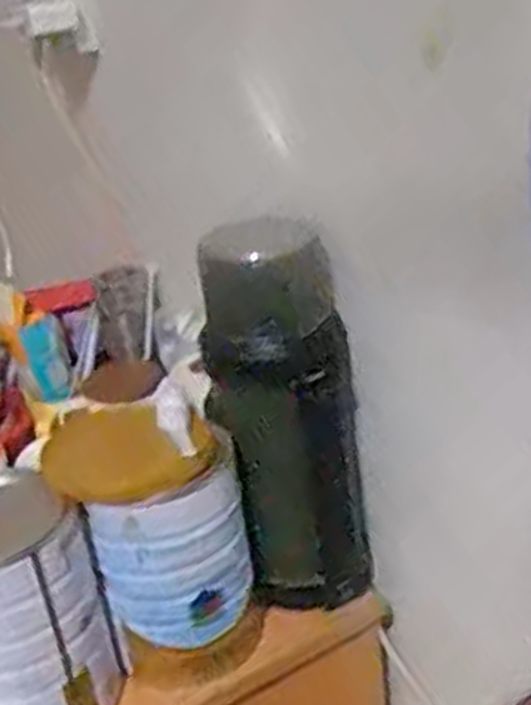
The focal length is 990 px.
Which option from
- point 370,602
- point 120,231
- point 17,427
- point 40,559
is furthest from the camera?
point 120,231

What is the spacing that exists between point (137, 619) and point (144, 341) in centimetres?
40.4

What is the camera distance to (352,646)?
86.7 centimetres

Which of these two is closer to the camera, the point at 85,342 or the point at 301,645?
the point at 301,645

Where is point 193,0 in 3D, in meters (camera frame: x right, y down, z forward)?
(-0.087, -0.431, 1.239)

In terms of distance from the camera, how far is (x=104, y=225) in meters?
1.62

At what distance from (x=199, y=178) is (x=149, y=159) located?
0.284ft

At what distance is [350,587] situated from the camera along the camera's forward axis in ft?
2.79

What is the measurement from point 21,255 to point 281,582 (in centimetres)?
95.7

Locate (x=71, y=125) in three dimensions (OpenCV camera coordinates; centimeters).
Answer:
(-26.4, -31.2, 139.9)

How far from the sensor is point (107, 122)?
143.5cm

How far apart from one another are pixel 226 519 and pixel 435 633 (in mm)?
484

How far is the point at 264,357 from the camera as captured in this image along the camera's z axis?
79.9 centimetres

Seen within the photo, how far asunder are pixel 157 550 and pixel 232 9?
785 millimetres

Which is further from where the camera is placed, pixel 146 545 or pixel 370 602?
pixel 370 602

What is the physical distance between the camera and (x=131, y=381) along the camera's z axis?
110.3 cm

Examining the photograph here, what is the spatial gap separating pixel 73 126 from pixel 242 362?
0.72m

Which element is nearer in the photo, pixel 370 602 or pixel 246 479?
pixel 246 479

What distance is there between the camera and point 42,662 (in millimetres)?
735

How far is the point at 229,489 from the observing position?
0.77 metres

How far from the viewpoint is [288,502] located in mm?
801

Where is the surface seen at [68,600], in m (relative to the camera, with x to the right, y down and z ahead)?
(-0.143, 0.181, 0.732)

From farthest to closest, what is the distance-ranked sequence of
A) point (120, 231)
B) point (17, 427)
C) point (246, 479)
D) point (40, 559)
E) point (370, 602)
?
point (120, 231) > point (17, 427) > point (370, 602) > point (246, 479) > point (40, 559)
